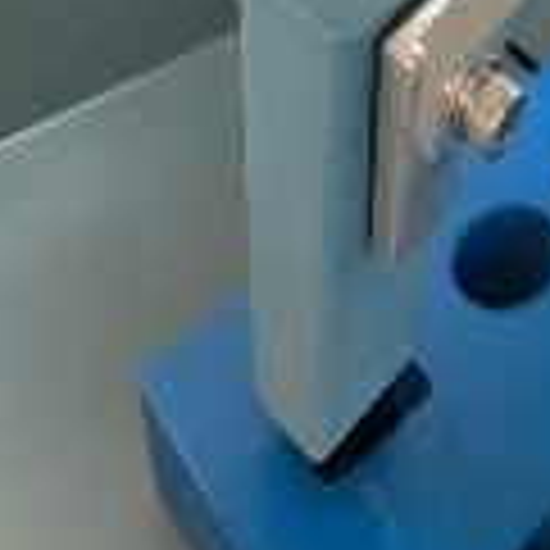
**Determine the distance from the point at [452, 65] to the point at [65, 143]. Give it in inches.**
My estimate is 10.4 inches.

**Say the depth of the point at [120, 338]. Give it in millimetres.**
The camera is 282 millimetres from the point at [120, 338].

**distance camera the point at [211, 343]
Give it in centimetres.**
Approximately 22.0 centimetres.

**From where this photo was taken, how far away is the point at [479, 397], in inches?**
It's roughly 8.2 inches from the lens.

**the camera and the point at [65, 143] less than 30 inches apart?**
yes

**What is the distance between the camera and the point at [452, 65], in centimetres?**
10.8 centimetres, roughly.

